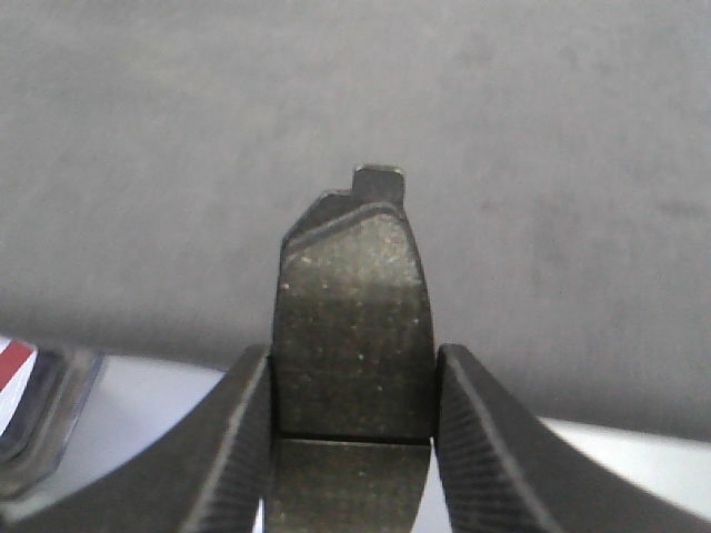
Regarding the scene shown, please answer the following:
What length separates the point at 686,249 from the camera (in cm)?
44.7

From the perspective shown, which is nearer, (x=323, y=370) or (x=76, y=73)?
(x=323, y=370)

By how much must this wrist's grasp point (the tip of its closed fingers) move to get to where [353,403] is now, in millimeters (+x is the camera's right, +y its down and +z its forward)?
(0, 3, 0)

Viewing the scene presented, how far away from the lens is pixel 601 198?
476 millimetres

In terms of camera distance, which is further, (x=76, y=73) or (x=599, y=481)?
(x=76, y=73)

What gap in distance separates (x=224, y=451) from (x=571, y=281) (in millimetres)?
401

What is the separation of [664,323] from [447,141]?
236 mm

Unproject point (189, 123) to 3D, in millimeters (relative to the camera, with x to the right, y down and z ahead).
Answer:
(-159, -122, 531)

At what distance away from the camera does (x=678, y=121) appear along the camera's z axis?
0.52 metres

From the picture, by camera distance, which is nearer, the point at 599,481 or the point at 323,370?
the point at 599,481

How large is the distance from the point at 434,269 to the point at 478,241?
4.6 cm

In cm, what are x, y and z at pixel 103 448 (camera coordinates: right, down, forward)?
(-55.1, 43.4, 121.7)

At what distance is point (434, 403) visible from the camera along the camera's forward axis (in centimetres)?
12.2

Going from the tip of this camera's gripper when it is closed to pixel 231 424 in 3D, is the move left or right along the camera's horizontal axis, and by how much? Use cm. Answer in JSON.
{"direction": "left", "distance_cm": 1.9}

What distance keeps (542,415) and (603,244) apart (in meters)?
0.15

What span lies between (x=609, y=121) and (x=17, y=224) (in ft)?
1.77

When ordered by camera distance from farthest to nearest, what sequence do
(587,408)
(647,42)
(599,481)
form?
(647,42) > (587,408) > (599,481)

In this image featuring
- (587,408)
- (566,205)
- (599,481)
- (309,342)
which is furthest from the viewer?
(566,205)

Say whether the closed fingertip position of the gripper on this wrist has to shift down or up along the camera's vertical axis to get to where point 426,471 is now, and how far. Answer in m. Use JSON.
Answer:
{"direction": "down", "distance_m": 0.020}

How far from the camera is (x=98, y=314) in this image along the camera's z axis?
43.3 cm

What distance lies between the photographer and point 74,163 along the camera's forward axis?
0.51 m

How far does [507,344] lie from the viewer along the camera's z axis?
40.9cm

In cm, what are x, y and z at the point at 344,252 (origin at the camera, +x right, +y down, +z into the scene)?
(-0.2, 0.1, 11.8)

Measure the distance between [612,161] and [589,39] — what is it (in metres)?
0.17

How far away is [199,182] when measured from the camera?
0.49 m

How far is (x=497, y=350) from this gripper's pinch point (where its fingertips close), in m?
0.31

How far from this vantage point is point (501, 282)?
436mm
